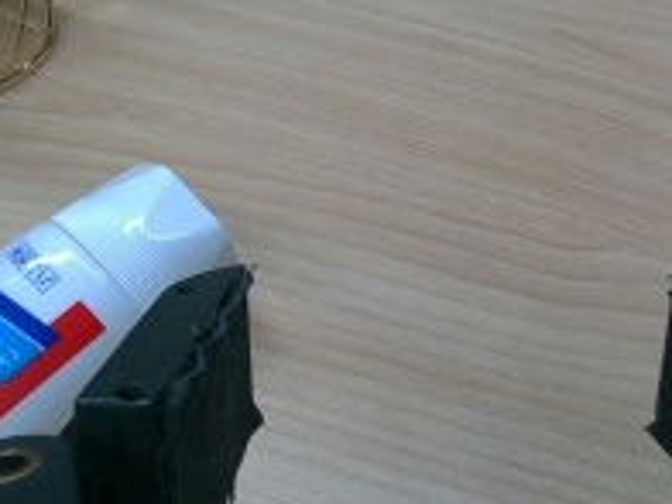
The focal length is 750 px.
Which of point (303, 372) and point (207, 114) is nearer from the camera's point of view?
point (303, 372)

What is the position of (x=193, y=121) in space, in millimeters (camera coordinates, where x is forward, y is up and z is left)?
(236, 40, 43)

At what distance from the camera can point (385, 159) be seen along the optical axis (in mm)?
220

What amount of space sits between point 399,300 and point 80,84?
136 millimetres

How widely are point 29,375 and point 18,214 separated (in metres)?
0.09

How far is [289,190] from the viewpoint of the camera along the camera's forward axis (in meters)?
0.21

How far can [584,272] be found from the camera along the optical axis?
188 mm

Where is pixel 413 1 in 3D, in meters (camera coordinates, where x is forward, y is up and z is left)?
(0.274, 0.092, -0.029)

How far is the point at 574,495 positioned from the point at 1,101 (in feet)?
0.69

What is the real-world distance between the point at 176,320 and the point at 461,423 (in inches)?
3.68

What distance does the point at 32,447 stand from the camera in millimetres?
70

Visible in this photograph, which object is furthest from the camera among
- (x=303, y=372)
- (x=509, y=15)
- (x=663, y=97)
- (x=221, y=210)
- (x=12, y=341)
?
(x=509, y=15)

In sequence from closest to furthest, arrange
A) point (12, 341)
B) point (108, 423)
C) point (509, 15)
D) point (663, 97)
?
point (108, 423), point (12, 341), point (663, 97), point (509, 15)

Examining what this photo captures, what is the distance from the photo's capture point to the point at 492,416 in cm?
16.3

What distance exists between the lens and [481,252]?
194 millimetres

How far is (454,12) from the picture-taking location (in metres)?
0.27

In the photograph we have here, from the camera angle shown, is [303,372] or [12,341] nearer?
[12,341]

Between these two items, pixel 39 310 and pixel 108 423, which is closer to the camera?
pixel 108 423

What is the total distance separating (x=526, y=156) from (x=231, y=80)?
99mm

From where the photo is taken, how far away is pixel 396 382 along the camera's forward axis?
17.1 centimetres

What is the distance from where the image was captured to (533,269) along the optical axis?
0.622 feet

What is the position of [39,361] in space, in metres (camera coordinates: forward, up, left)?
(0.143, -0.021, 0.055)

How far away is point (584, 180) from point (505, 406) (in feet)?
0.26
